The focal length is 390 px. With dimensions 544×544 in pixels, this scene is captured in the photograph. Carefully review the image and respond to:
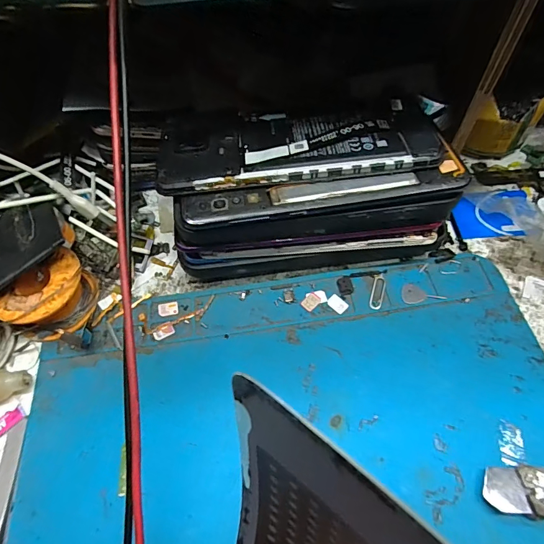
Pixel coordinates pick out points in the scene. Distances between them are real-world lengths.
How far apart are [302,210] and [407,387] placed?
118mm

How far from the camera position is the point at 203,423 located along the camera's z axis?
0.704ft

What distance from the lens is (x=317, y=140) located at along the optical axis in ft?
0.711

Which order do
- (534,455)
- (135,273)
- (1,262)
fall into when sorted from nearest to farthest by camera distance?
(534,455)
(1,262)
(135,273)

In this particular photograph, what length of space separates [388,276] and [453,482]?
0.399 ft

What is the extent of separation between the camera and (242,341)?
241 millimetres

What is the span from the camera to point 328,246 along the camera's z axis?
9.36 inches

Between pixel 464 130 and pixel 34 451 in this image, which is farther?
pixel 464 130

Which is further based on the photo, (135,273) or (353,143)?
(135,273)

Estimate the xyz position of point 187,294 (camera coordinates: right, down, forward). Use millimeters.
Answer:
(-56, 15, 260)

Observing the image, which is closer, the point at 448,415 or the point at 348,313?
the point at 448,415

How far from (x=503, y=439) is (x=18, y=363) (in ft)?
0.921

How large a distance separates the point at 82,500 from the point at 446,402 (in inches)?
7.80

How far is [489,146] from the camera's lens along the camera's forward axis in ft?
1.022

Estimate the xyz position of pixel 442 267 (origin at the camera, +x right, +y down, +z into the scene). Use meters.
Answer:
(0.115, -0.003, 0.266)

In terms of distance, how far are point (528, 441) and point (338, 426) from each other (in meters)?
0.099

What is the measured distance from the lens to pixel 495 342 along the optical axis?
238 mm

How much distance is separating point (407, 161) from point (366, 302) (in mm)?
90

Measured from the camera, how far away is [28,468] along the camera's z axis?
0.205 meters

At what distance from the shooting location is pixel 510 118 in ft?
0.950

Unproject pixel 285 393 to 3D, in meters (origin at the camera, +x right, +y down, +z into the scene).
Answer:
(0.008, 0.069, 0.224)

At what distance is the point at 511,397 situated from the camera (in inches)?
8.67

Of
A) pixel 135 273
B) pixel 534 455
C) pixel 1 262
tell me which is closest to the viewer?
pixel 534 455
